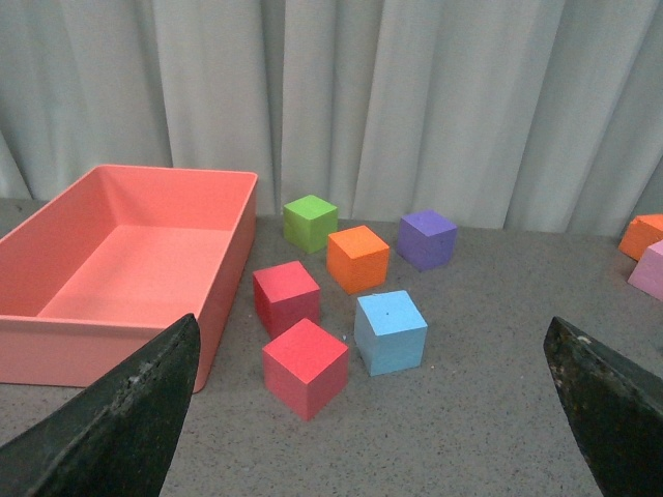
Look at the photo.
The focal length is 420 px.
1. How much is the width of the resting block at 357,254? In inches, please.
about 3.5 inches
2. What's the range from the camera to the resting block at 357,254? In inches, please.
about 20.7 inches
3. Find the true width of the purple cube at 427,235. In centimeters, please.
about 8.3 centimeters
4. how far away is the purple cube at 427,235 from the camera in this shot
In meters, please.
about 0.574 meters
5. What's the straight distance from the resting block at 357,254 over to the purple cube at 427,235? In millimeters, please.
about 113 millimeters
